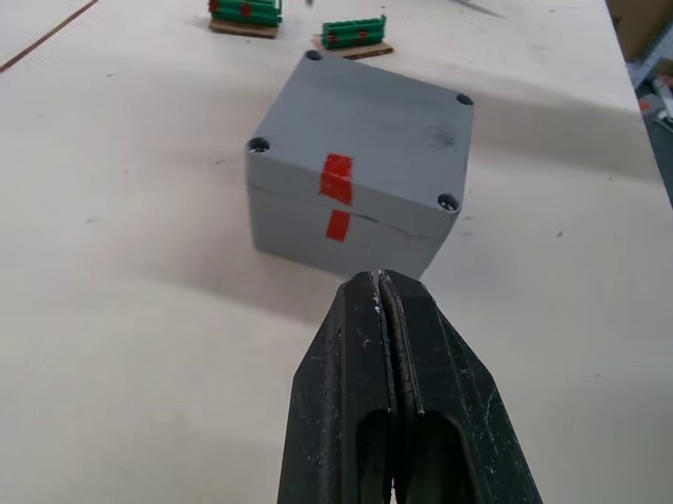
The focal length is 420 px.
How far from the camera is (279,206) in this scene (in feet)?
0.491

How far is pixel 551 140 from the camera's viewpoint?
10.28 inches

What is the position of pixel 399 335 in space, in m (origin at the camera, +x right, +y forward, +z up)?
(0.010, 0.069, -0.014)

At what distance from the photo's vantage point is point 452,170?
144mm

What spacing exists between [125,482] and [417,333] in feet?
0.387

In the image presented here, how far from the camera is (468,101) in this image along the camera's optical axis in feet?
0.561

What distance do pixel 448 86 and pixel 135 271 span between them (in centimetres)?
22.4

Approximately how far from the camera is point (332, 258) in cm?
16.8

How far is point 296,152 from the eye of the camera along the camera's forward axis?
13.6 cm

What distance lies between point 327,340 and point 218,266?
0.371 ft

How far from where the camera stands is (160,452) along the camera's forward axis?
0.136 m

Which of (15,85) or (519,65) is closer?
(15,85)

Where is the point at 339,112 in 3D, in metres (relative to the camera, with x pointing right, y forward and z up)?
(0.001, 0.152, 0.051)

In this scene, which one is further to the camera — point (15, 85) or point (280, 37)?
point (280, 37)

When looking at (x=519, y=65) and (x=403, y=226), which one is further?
(x=519, y=65)

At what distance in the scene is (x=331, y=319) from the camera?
78 millimetres

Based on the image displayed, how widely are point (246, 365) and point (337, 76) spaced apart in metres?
0.118
